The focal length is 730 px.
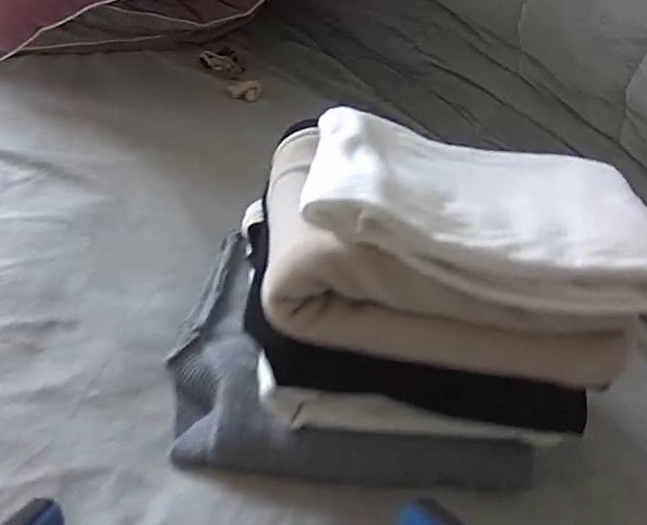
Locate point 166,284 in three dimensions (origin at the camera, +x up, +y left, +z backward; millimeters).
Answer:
(-15, 109, -500)

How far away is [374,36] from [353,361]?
602mm

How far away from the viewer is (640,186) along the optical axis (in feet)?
2.057

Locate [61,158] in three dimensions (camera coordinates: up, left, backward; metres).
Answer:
(0.095, 0.226, -0.608)

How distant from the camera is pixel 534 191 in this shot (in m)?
0.376

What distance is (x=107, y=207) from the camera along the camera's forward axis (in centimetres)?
56.0

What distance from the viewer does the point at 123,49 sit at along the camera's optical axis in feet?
2.860

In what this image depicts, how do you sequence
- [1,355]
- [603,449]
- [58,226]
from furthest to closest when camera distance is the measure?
[58,226] > [603,449] > [1,355]

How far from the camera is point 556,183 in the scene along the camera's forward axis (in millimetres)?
390

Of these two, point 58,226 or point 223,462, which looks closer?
point 223,462

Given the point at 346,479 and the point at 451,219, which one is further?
the point at 346,479

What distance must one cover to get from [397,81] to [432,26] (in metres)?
0.078

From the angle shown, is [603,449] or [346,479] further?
[603,449]

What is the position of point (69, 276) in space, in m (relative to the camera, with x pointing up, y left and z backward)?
(-0.008, 0.173, -0.480)

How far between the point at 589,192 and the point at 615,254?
0.071 m

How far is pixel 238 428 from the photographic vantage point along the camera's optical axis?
0.383 m

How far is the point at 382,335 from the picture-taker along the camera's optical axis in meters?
0.353

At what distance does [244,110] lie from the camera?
0.786 meters

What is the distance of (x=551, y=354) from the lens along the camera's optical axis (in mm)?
356

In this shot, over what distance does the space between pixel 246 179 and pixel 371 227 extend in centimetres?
35.2

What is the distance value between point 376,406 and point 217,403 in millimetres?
87

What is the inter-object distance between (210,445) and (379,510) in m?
0.101

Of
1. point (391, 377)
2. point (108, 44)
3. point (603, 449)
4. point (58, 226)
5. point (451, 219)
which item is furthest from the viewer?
point (108, 44)
